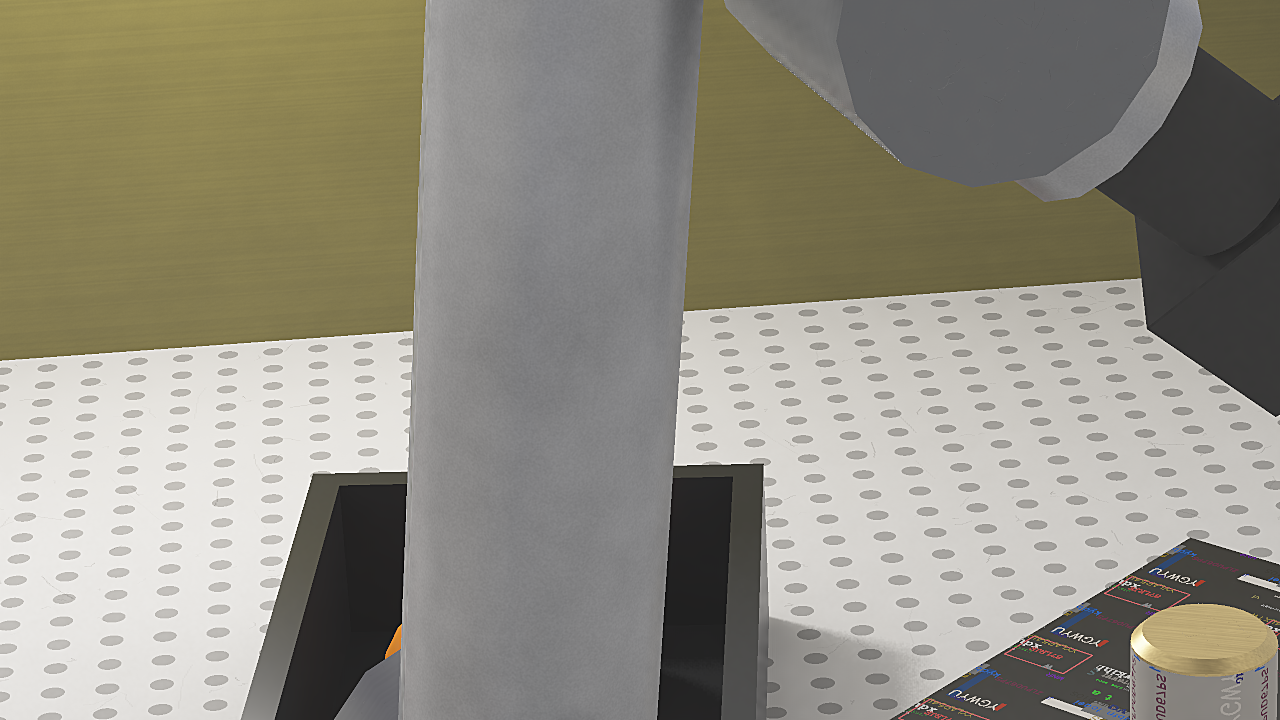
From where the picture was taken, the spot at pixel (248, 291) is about 2.1 m away.
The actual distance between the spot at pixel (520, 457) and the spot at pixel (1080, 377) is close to 0.9 m.
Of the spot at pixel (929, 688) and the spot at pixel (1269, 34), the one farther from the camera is the spot at pixel (1269, 34).
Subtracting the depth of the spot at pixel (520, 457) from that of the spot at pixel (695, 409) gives 0.9 m.
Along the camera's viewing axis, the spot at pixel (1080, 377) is 2.0 m out.
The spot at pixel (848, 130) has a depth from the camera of 2.0 m.
